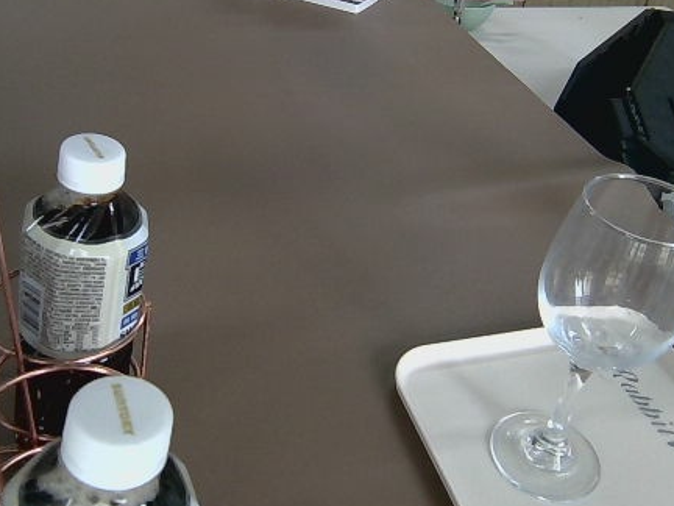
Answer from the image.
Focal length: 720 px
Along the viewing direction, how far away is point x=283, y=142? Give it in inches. 31.2in
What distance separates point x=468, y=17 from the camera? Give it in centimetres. 137.3cm
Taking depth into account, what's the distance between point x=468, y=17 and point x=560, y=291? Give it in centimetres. 110.3cm
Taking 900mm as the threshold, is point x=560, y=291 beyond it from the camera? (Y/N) N
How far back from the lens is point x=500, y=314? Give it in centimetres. 59.9cm
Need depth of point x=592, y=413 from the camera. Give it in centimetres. 52.3cm
